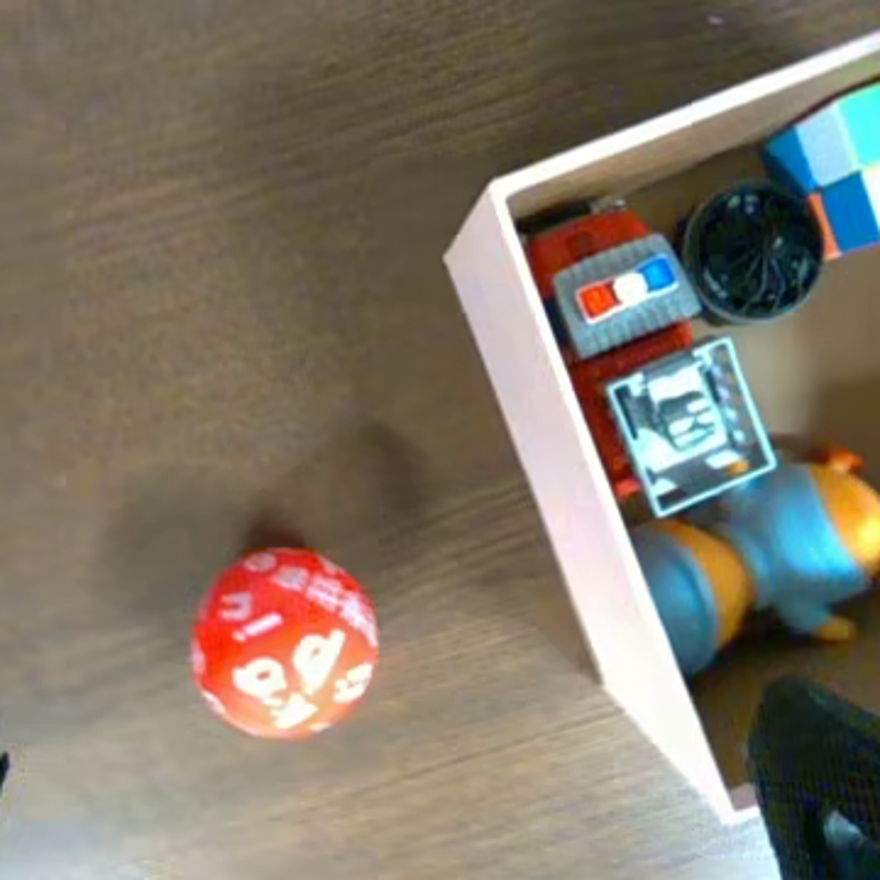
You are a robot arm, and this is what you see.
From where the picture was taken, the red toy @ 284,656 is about 10.0 inches away.
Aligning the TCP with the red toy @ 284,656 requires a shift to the left.
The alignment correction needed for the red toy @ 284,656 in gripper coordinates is 1.2 inches to the left and 4.0 inches down.
